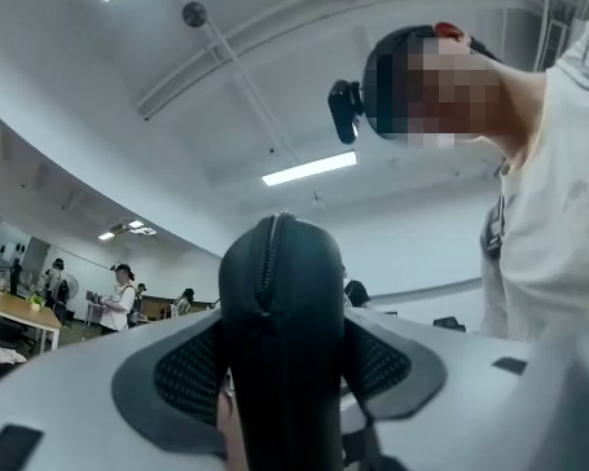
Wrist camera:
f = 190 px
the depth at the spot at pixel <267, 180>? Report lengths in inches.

96.9 inches

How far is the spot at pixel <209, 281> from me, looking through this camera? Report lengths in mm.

4068 millimetres

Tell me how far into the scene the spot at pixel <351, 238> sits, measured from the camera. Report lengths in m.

3.320 metres

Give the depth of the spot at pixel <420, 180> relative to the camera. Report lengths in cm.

296.0 centimetres

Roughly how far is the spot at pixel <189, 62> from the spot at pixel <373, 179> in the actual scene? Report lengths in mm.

3113 millimetres

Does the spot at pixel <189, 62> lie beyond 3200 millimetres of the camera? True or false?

false

